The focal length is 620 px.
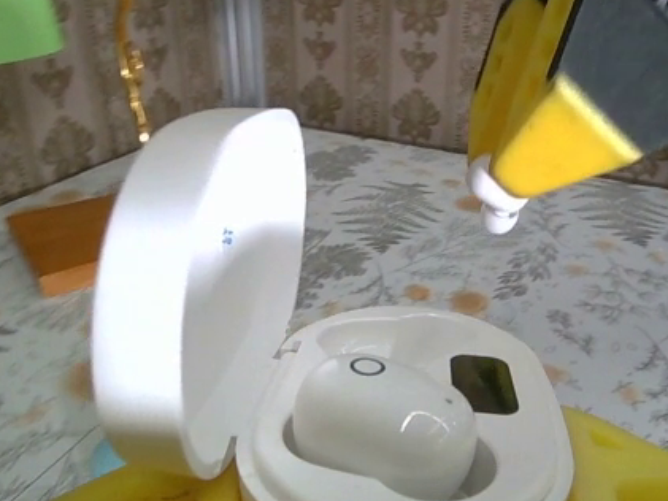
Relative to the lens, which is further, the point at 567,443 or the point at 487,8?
the point at 487,8

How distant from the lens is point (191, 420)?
0.065m

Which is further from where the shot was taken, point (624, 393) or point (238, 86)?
point (238, 86)

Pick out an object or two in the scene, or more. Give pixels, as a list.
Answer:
- open charging case (202, 295)

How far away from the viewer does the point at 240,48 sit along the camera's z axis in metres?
0.856

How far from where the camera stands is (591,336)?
16.01 inches

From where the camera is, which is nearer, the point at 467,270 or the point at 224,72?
the point at 467,270

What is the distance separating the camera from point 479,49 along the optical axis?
0.718m

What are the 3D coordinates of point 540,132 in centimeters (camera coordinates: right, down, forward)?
(5.7, -3.3, 16.4)

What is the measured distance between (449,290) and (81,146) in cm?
45.0

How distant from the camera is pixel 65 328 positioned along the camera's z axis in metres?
0.431

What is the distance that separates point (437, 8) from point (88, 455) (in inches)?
23.96

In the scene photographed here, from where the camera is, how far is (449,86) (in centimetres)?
75.5

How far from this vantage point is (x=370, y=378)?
7.2 cm

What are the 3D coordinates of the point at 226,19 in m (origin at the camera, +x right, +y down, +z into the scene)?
(-0.144, -0.311, 0.835)

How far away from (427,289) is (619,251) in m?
0.182

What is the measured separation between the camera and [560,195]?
615 mm

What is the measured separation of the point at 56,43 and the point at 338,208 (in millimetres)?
281
